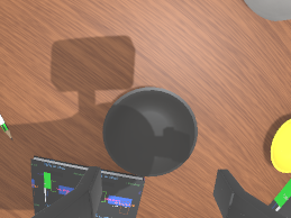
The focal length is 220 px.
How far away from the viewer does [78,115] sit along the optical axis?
250 mm

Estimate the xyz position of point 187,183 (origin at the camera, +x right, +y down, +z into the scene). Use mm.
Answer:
(56, 95, 274)

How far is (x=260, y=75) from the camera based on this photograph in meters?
0.241

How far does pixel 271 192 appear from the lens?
28.1cm

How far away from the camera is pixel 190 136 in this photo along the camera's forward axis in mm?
240

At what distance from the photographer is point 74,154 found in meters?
0.262

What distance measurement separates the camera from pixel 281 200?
0.268m

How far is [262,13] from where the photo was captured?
0.703 ft

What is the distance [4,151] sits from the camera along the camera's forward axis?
10.20 inches

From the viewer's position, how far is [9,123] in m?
0.250
